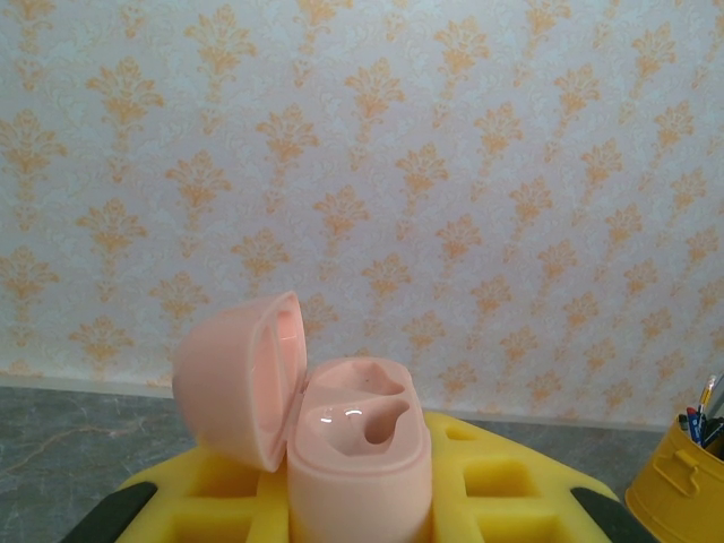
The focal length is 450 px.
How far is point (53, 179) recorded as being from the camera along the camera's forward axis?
395 millimetres

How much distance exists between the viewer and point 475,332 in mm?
569

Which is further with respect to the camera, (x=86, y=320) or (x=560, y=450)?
(x=560, y=450)

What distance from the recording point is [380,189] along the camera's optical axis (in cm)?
46.7

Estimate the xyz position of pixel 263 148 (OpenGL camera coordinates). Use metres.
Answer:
(-0.089, 0.118, -0.425)

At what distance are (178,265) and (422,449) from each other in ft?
1.43

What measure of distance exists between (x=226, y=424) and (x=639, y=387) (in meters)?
0.79

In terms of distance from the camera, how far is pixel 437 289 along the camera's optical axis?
0.53 m

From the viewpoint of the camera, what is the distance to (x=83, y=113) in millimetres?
380

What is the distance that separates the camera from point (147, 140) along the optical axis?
40.0cm

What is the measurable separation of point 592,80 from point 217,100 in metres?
0.39

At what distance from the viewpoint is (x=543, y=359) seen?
0.61m

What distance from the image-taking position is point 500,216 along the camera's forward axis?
1.678 ft

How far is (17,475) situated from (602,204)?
640mm

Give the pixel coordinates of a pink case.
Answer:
[360,454]

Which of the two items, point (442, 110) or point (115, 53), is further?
point (442, 110)

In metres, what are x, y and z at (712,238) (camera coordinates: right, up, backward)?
(0.482, 0.047, -0.597)

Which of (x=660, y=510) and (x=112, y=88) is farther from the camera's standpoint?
(x=660, y=510)
